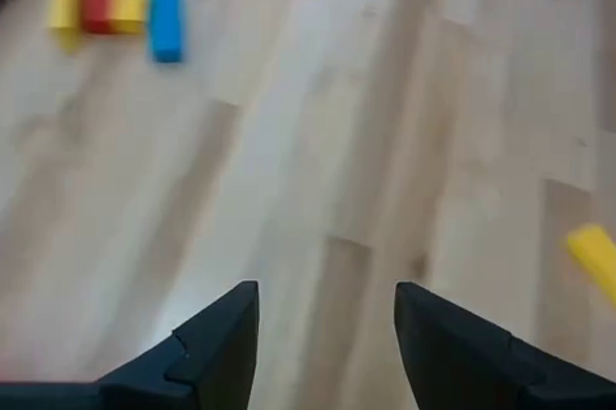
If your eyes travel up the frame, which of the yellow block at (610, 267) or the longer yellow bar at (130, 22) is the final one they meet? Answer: the longer yellow bar
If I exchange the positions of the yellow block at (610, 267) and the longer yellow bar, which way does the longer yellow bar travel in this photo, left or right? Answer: right
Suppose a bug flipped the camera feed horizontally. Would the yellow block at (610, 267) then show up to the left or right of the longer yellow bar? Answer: left
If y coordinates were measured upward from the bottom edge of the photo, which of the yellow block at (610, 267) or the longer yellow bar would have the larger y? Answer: the longer yellow bar
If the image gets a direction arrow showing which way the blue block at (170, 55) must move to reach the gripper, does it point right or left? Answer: right
